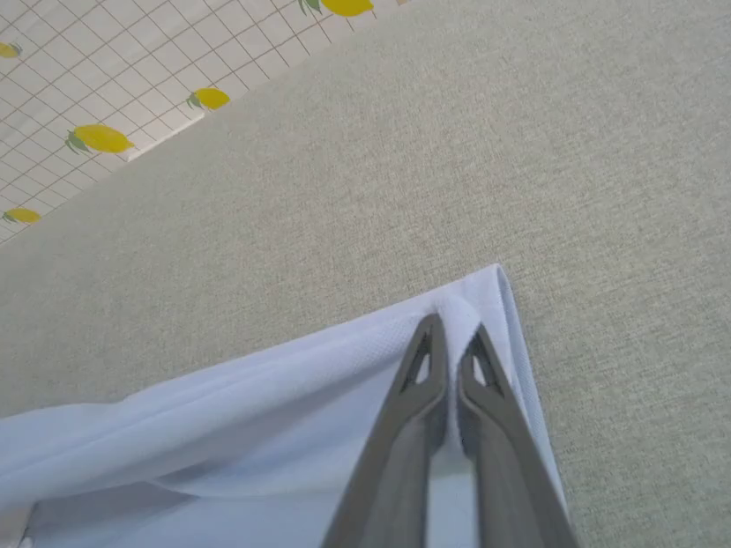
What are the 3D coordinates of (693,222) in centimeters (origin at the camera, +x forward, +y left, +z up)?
(16.7, -13.9, 2.2)

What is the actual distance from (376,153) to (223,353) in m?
0.147

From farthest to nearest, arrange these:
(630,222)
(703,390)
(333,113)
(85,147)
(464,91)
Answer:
(85,147), (333,113), (464,91), (630,222), (703,390)

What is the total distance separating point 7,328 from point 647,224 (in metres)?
0.489

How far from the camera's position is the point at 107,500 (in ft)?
0.779

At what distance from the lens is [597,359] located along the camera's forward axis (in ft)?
0.528

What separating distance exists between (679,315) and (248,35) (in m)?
0.887

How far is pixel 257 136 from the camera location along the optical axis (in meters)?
0.359

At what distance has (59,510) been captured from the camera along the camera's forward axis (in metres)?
0.254

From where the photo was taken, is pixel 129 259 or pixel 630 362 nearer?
pixel 630 362

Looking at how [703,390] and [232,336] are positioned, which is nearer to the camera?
[703,390]

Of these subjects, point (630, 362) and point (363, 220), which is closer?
point (630, 362)

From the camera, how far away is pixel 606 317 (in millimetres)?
166

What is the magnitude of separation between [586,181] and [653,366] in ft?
0.301

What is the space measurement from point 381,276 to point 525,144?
0.103 meters

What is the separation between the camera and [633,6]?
236 mm

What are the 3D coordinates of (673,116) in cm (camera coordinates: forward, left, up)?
(19.2, -14.8, 7.7)

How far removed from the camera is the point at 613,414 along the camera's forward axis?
0.494 feet

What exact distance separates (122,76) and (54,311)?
0.684 metres

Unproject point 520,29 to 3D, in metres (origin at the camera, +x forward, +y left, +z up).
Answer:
(0.271, -0.099, 0.157)

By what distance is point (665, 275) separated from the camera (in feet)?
0.535

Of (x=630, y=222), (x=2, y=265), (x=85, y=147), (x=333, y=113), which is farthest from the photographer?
(x=85, y=147)

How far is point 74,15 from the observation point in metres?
0.799
